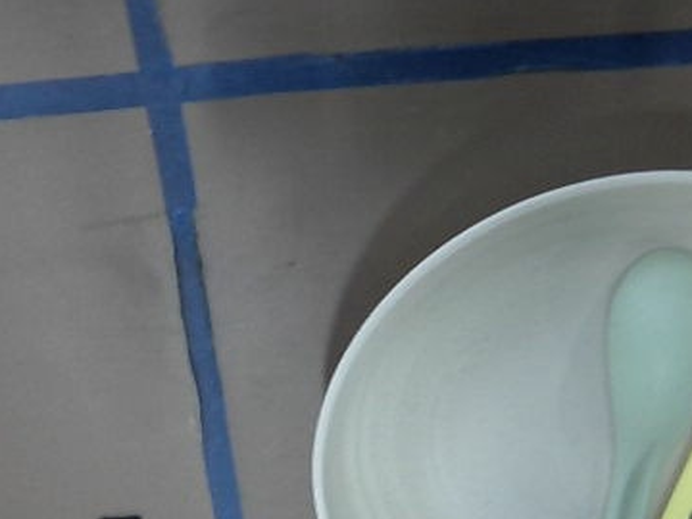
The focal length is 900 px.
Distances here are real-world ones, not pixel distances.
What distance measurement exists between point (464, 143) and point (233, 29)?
0.240ft

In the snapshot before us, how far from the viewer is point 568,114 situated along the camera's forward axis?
10.41 inches

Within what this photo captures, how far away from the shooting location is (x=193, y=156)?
265mm

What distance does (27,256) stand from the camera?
0.276 metres

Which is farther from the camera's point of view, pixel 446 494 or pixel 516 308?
pixel 446 494

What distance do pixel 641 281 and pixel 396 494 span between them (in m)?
0.107

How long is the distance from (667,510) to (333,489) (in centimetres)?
11.9

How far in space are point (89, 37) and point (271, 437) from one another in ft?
0.458

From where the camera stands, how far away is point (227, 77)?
0.843ft

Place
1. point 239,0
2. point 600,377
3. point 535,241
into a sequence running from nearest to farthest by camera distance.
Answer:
point 239,0 → point 535,241 → point 600,377

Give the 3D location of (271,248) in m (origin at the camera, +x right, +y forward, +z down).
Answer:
(-0.023, 0.277, -0.003)

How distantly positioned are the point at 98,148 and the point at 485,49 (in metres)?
0.114

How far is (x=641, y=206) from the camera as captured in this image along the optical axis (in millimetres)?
266

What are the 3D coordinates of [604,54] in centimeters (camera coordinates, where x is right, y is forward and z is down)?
(7.3, 25.8, -5.8)

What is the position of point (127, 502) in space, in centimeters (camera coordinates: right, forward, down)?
(-7.7, 31.2, 8.5)

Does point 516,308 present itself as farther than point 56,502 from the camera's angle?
No

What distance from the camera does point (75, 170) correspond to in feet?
0.872

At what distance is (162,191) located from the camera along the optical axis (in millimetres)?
269

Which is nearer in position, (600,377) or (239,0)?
(239,0)

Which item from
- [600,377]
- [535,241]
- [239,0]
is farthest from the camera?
[600,377]

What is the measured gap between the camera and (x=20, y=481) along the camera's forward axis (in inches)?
12.09

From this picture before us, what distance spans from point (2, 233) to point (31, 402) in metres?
0.060

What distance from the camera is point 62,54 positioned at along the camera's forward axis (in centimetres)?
25.3
